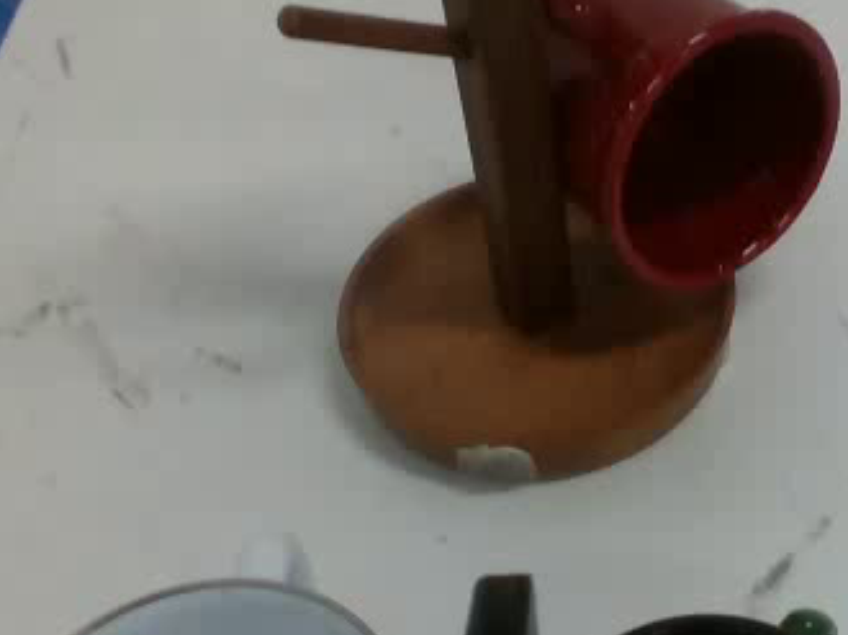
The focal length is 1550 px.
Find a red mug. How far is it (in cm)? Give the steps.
Location: (695, 101)
Edge pixels: (558, 127), (839, 92)
Size in pixels = √((839 − 558)² + (127 − 92)²) = 283 px
Actual size ≈ 9.2 cm
Distance from the camera = focal length × actual size / size in pixels = 1550 × 9.2 / 283 = 50.4 cm
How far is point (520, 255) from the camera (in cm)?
52.8
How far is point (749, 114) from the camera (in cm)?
54.2
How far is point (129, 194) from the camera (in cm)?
63.3
